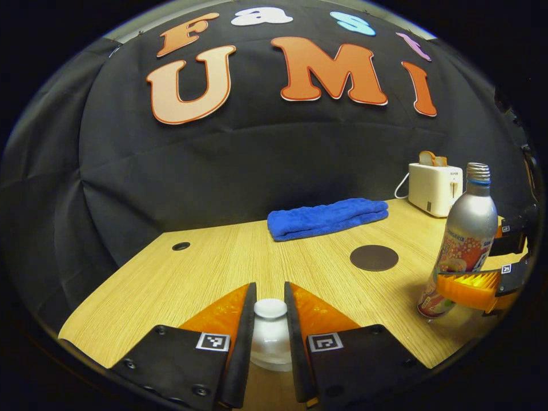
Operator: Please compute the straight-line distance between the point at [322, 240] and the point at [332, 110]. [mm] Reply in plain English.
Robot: I'd say 427 millimetres.
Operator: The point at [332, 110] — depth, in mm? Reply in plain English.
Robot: It's 463 millimetres away.
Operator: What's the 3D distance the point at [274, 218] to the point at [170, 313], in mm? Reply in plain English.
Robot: 418 millimetres
